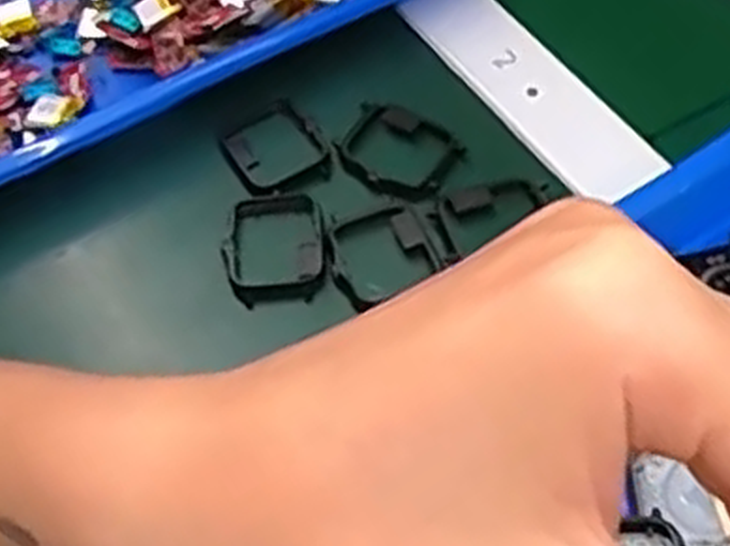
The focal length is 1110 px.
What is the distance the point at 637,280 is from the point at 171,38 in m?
0.36

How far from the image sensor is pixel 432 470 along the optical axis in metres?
0.15

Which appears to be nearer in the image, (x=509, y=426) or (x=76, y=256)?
(x=509, y=426)

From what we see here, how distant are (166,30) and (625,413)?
371 millimetres

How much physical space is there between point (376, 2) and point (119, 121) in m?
0.12

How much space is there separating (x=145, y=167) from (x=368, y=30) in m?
0.12

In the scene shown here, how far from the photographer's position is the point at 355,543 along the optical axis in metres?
0.15

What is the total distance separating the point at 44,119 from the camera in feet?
1.53

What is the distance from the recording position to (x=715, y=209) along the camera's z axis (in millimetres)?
398

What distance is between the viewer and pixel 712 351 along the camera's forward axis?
0.475 ft

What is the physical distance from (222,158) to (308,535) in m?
0.33

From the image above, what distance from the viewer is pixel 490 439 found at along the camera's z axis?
147mm

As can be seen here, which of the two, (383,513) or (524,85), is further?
(524,85)

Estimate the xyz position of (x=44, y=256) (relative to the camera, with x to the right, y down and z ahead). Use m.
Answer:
(-0.139, -0.007, 0.474)

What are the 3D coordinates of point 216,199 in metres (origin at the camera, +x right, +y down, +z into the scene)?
(-0.064, -0.032, 0.477)

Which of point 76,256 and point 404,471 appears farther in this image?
point 76,256

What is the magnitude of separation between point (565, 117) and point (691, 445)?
35.0cm

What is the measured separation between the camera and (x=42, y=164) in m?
0.44

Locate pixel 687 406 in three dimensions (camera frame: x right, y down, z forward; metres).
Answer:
(0.041, 0.017, 0.145)

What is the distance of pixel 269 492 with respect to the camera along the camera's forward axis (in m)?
0.16

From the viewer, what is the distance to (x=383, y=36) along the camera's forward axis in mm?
491
